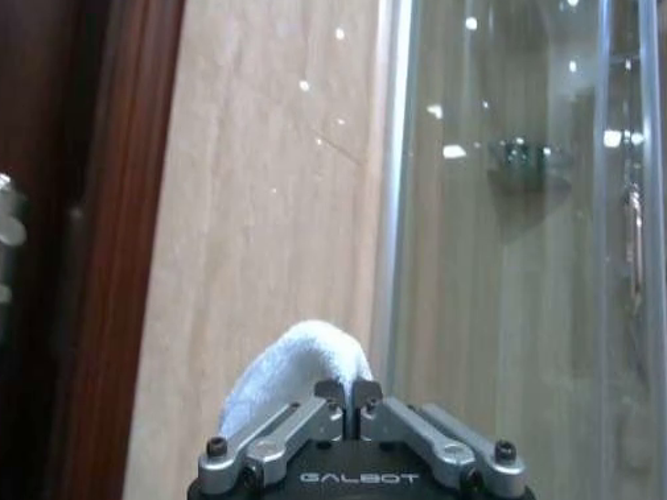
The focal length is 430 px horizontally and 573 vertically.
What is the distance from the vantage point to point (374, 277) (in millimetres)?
876

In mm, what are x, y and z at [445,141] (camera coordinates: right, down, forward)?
(226, -164, 879)

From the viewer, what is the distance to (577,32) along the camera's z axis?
0.755 m

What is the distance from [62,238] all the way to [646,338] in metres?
0.793

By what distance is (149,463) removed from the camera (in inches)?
19.44

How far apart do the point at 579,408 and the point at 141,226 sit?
0.653 meters

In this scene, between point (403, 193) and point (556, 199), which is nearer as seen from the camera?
point (556, 199)

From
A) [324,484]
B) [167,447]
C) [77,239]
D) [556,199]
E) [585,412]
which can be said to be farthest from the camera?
[556,199]

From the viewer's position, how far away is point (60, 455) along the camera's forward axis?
1.347ft

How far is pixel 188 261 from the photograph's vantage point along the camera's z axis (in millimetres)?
539

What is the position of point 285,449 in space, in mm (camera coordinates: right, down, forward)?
(-15, 45, 129)

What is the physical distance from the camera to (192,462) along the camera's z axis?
0.537 m

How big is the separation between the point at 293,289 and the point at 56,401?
1.147 ft

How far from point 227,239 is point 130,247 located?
0.490ft

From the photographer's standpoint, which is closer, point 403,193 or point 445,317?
point 445,317

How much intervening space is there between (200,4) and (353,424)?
519 mm

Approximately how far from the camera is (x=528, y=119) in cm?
78.6

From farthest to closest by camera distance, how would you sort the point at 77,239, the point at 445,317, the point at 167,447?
the point at 445,317
the point at 167,447
the point at 77,239

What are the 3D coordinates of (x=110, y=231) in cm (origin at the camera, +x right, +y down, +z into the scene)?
(-23.7, -1.5, 44.8)

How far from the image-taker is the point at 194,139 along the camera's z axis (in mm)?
550

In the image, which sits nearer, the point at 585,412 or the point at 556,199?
the point at 585,412

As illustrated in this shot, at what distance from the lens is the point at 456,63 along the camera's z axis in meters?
0.895

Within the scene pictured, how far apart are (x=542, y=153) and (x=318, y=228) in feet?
1.326
